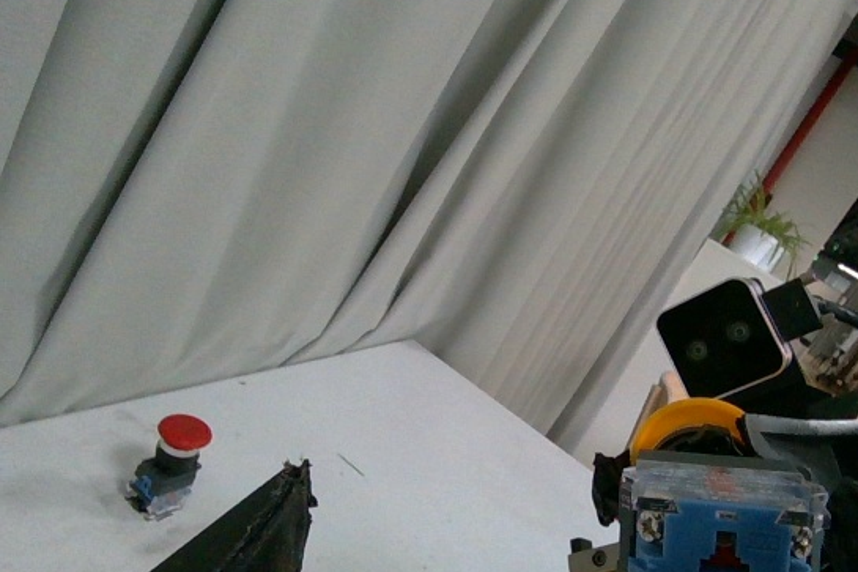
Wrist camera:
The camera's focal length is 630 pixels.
From the viewpoint of this photo, the yellow button @ (724, 566) is 4.0 inches away.
The off-center distance of the yellow button @ (724, 566) from the gripper centerline is 1.1 inches to the right.
Judging by the wrist camera, the tool tip reaches alignment with the yellow button @ (724, 566) by moving down.
